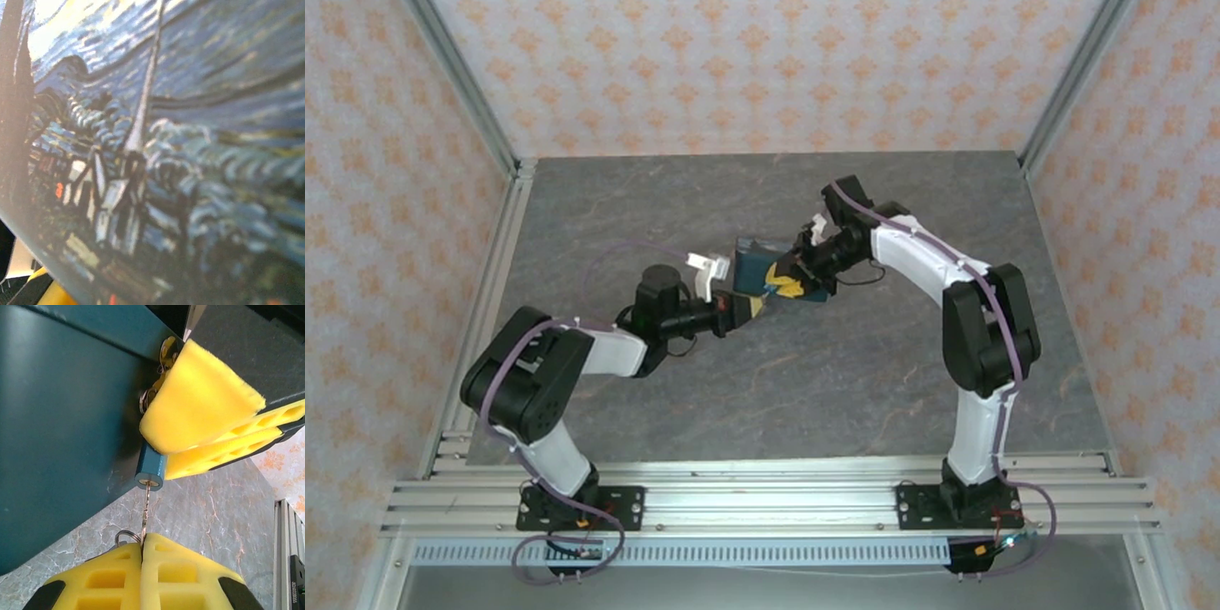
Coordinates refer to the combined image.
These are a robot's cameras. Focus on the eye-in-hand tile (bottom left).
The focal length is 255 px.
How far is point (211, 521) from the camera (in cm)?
35.0
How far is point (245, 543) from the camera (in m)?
0.39
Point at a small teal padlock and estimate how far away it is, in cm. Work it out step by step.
Pixel: (151, 468)
Edges: (137, 463), (164, 469)
Apparent size = √((164 - 137)² + (469 - 463)²) = 28 px
Physical size ≈ 1.0 cm
Depth = focal length · physical size / apparent size = 255 · 1.0 / 28 = 9.1 cm
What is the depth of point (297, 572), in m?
0.44
